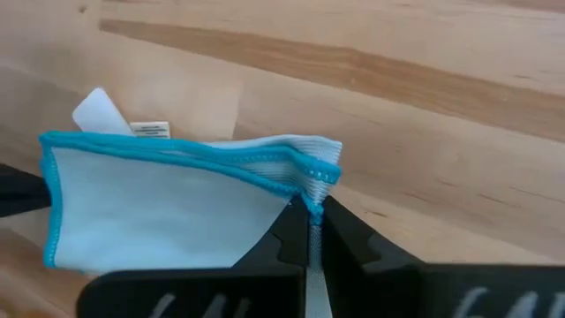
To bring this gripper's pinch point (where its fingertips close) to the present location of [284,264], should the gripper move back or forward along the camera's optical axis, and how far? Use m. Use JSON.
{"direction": "back", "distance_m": 0.050}

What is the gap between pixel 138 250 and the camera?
6.98 inches

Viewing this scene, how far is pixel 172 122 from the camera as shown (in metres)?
0.174

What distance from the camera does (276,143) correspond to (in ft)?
0.460

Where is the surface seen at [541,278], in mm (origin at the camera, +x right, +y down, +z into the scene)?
(32, 15, 36)

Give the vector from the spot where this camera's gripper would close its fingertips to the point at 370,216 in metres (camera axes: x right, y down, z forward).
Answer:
(0.029, 0.008, 0.029)

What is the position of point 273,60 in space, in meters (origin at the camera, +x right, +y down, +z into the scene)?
(-0.007, -0.051, 0.147)

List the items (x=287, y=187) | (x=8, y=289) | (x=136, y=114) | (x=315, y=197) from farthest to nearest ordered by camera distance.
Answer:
1. (x=8, y=289)
2. (x=136, y=114)
3. (x=287, y=187)
4. (x=315, y=197)

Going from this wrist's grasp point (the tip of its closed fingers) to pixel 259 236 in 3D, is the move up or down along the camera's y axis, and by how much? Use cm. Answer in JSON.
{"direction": "down", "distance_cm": 2.1}

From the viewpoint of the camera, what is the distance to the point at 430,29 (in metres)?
0.120

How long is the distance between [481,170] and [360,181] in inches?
1.97

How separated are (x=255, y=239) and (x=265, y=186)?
0.032m

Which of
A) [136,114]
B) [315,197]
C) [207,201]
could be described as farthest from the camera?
[136,114]

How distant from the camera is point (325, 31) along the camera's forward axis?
13.6 centimetres

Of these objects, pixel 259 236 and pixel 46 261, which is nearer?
pixel 259 236

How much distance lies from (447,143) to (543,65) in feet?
0.142

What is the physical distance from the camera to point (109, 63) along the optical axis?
186 millimetres

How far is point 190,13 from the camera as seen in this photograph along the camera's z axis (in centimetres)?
16.1

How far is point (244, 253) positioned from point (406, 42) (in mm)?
130

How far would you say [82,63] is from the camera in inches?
7.69

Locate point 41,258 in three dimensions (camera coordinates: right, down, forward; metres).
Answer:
(-0.206, 0.081, 0.238)

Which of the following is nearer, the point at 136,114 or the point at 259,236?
the point at 259,236

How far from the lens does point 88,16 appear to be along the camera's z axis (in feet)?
0.619

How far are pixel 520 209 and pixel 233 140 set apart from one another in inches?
5.34

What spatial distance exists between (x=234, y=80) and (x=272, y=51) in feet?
0.086

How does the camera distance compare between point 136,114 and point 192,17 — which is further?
point 136,114

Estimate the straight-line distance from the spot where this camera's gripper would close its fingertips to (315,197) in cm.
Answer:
0.5
